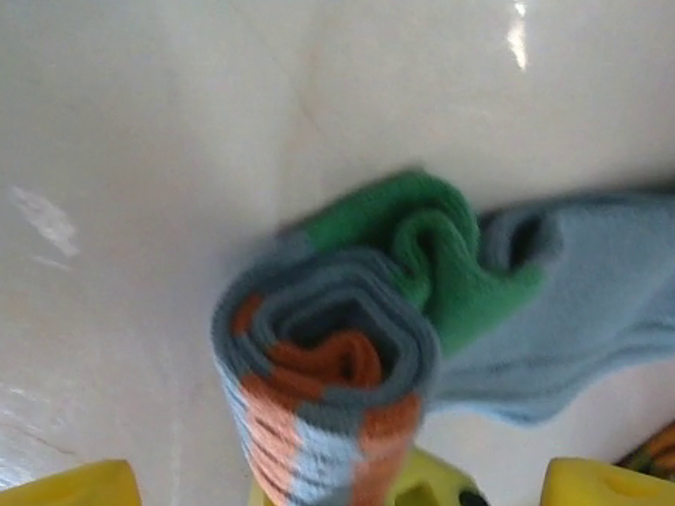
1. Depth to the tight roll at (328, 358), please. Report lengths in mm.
approximately 108 mm
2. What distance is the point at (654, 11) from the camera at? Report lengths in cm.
approximately 10.9 cm
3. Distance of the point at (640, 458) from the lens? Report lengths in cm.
approximately 30.6 cm
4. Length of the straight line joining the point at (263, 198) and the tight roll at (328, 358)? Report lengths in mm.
approximately 31 mm
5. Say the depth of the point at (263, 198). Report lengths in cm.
approximately 11.0 cm
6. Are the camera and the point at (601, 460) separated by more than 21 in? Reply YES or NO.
NO
